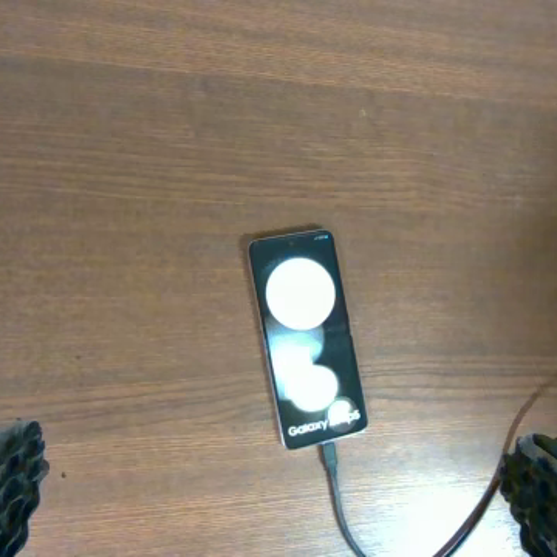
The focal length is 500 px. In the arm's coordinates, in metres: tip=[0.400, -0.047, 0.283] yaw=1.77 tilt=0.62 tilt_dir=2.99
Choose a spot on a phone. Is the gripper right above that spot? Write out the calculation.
Phone: at (310, 356)
Going straight down, the gripper lands at: (190, 370)
Error right in the image: about 0.092 m
Error up in the image: about 0.011 m
Image right, in the arm's axes = (cos(yaw), sin(yaw)) = (cos(1.77), sin(1.77)) = (-0.198, 0.980)
Image up, in the arm's axes = (-sin(yaw), cos(yaw)) = (-0.980, -0.198)
Move = error right * image right + error up * image up = 0.092 * (-0.198, 0.980) + 0.011 * (-0.980, -0.198) = (-0.029, 0.088) m
New position = tip + move = (0.400, -0.047) + (-0.029, 0.088) = (0.371, 0.041) m
Length of the move = sqrt((-0.029)^2 + 0.088^2) = 0.093 m
Lined up (within 0.02 m)? 0.093 >= 0.02, so no
